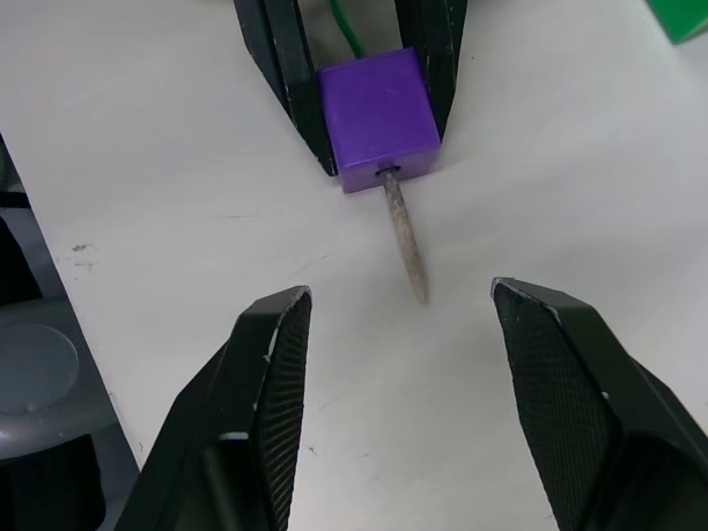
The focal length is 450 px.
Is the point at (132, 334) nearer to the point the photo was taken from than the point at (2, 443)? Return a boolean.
True
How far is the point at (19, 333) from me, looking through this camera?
Approx. 261mm
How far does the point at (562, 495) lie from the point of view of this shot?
Approx. 71mm
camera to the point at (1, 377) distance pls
Approx. 249mm
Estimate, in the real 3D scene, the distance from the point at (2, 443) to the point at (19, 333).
Approx. 60mm
